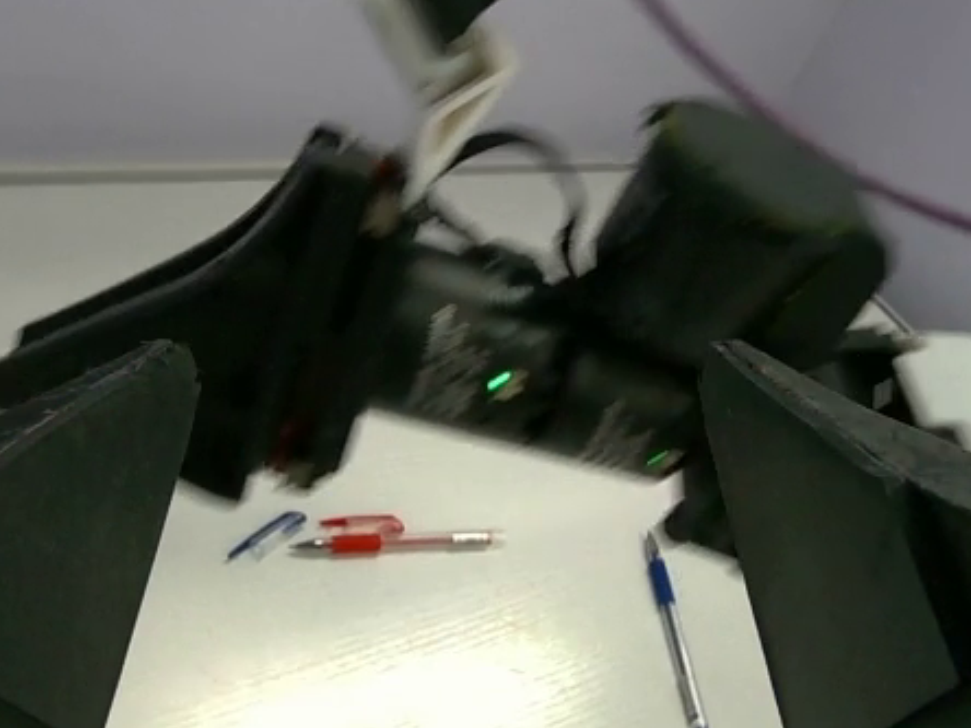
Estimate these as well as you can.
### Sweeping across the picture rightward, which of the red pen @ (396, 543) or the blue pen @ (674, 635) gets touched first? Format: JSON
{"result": "the red pen"}

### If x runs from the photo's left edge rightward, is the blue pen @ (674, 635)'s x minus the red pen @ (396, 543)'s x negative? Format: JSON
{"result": "no"}

